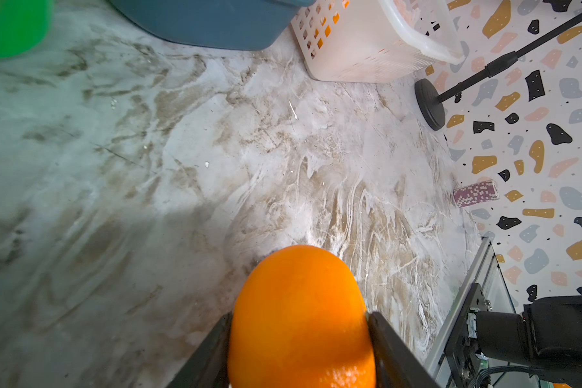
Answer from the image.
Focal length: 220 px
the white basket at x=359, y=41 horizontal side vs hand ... right
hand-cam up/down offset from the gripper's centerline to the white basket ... up: 11.9 centimetres
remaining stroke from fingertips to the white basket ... 16.6 centimetres
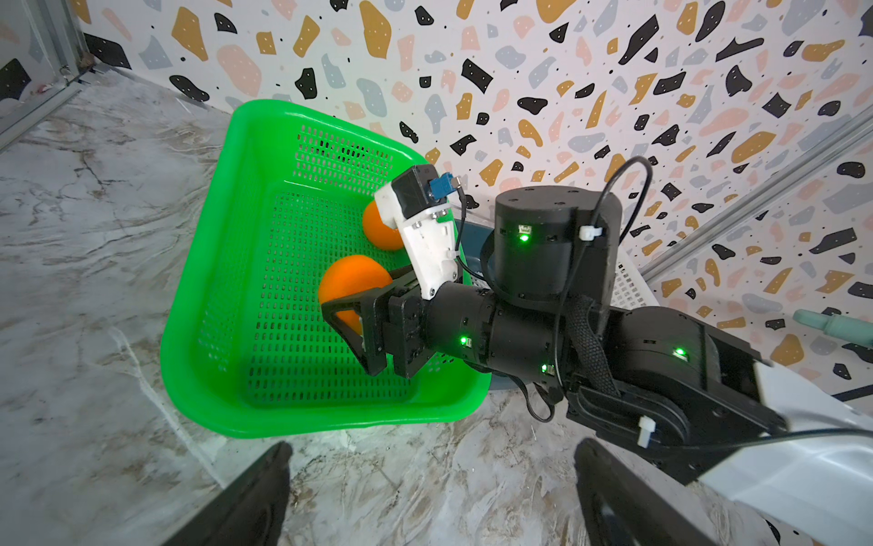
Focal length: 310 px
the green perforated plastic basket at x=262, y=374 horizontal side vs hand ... left
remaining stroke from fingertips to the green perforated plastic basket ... 16.3 centimetres
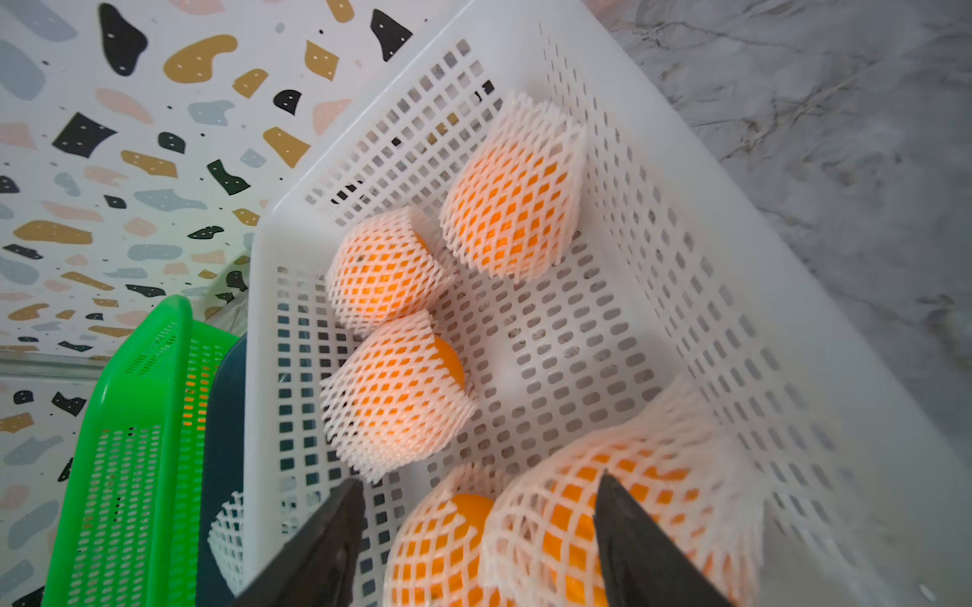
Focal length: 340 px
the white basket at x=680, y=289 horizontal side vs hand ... right
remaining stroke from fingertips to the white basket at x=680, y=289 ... 6.7 centimetres
